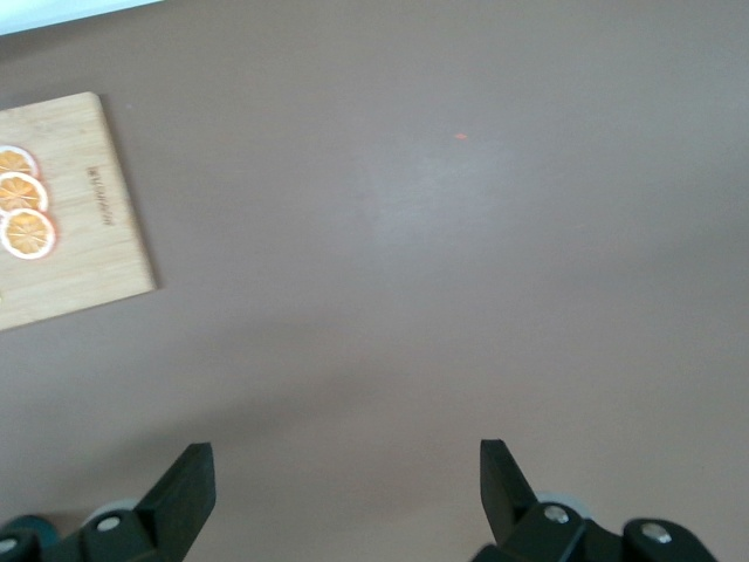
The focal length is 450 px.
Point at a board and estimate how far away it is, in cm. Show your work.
Pixel: (95, 266)
Edges: (27, 105), (78, 310)
Size in pixels = √((78 − 27)² + (310 − 105)²) = 211 px
Actual size ≈ 23.6 cm
Depth = focal length × actual size / size in pixels = 450 × 23.6 / 211 = 50.3 cm
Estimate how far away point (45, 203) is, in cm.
51.3
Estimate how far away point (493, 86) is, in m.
0.567
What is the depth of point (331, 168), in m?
0.557
